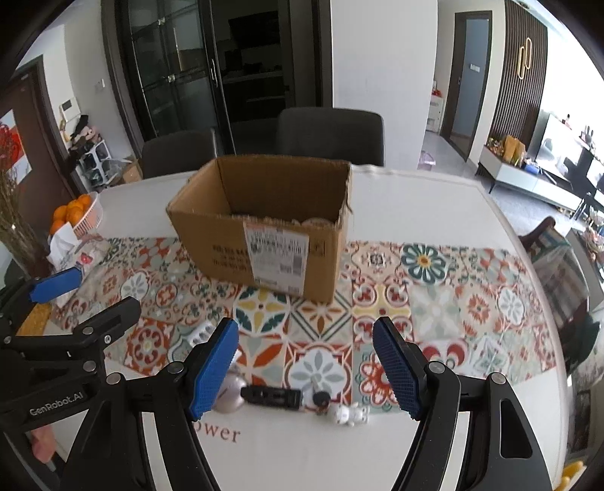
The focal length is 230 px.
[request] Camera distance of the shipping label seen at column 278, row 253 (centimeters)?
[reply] about 27.7 centimeters
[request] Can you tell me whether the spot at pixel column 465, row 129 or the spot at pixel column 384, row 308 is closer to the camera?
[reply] the spot at pixel column 384, row 308
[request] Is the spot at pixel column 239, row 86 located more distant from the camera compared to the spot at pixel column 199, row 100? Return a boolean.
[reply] true
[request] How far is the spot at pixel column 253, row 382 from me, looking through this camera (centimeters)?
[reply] about 27.6 centimeters
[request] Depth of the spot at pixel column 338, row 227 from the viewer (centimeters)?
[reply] about 22.9 centimeters
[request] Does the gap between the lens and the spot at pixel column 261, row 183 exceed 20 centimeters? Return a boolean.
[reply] true
